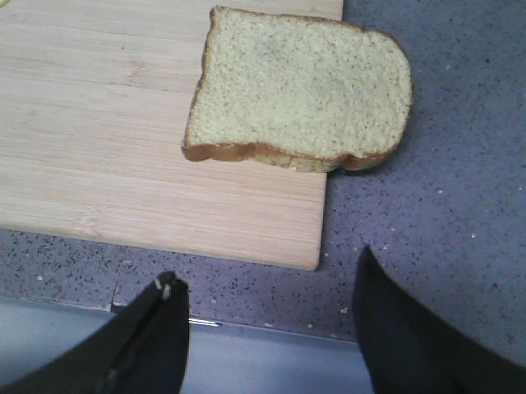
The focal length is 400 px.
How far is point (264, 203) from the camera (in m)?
0.257
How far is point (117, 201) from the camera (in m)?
0.258
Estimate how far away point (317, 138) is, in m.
0.254
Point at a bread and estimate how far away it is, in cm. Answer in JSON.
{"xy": [300, 93], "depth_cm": 26.6}
